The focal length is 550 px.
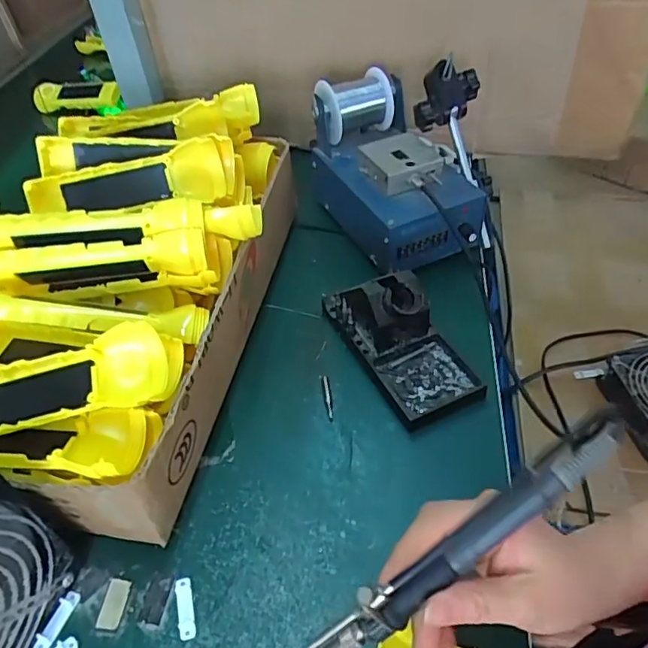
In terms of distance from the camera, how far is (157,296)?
0.460m

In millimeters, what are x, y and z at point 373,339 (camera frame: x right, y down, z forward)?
(43, 13, 473)

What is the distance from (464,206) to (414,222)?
2.23 inches

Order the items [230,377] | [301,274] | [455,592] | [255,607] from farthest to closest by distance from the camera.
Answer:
[301,274], [230,377], [255,607], [455,592]

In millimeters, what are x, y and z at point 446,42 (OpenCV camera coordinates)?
(173, -398, 782)

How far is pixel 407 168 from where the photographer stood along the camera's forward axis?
0.546 m

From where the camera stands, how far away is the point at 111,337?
35.1 centimetres

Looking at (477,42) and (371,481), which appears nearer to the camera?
(371,481)

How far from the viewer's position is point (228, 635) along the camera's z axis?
346 millimetres

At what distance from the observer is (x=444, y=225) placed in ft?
1.779

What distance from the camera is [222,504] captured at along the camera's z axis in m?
0.408

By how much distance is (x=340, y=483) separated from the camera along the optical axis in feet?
1.358

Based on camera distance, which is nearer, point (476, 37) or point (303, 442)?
point (303, 442)

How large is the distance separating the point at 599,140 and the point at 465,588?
0.668 metres

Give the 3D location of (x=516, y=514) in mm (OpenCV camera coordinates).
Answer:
(88, 88, 254)

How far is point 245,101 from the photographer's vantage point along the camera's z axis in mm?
578

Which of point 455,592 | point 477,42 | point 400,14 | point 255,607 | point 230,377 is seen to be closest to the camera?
point 455,592

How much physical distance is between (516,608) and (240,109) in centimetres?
50.8

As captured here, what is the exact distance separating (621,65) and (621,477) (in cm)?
46.8

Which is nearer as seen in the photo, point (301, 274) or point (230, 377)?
point (230, 377)

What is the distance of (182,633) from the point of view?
34.7 centimetres

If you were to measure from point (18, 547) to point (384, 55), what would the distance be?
0.803 meters

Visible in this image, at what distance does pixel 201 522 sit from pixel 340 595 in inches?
4.40
